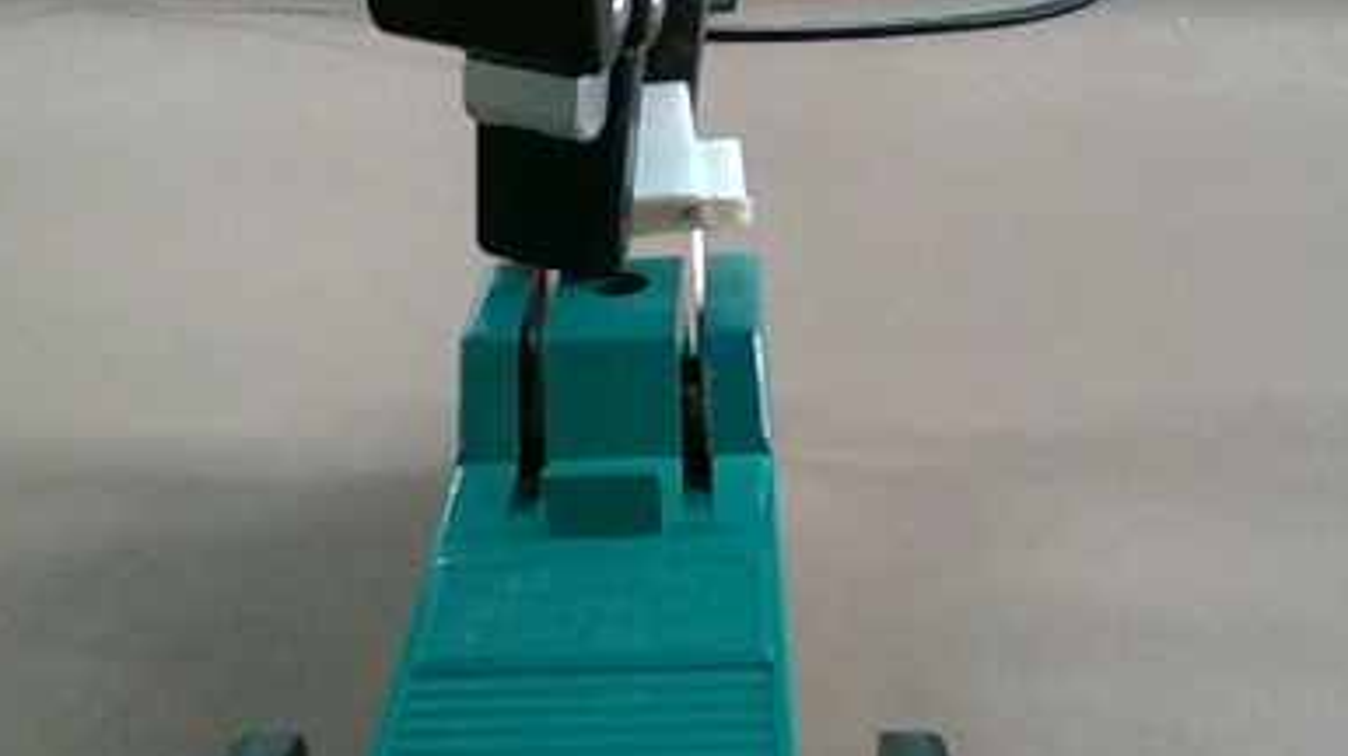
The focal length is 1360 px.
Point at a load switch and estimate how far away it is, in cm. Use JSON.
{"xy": [589, 712], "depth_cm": 14.0}
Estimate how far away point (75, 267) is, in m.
0.33
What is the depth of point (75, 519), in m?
0.23
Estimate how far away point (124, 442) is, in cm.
25.2
